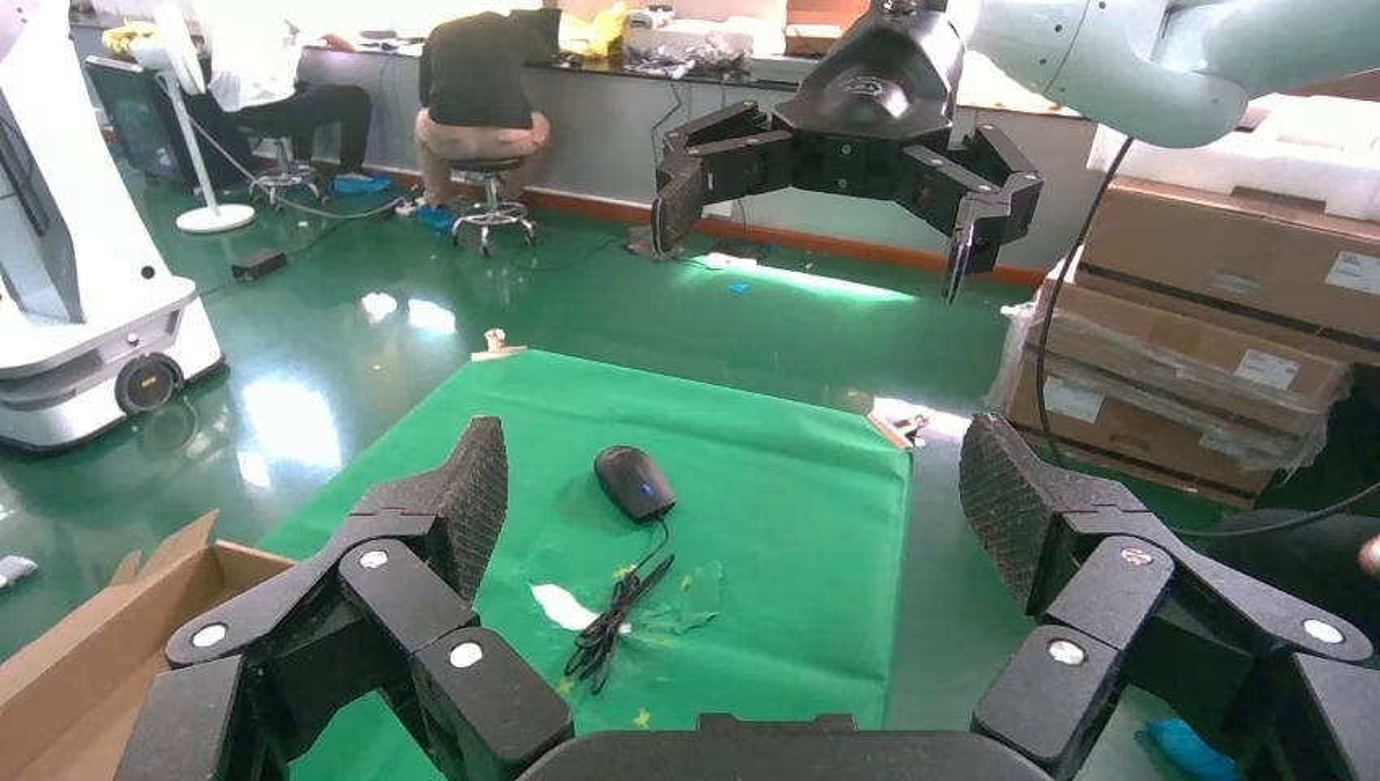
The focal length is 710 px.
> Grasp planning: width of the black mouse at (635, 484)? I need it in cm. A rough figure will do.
The span of the black mouse at (635, 484) from edge to edge is 6 centimetres.
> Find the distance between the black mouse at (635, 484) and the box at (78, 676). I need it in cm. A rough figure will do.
Measured point to point, the black mouse at (635, 484) and the box at (78, 676) are 47 centimetres apart.
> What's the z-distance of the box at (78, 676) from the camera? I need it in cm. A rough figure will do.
The camera sees the box at (78, 676) at a depth of 53 centimetres.
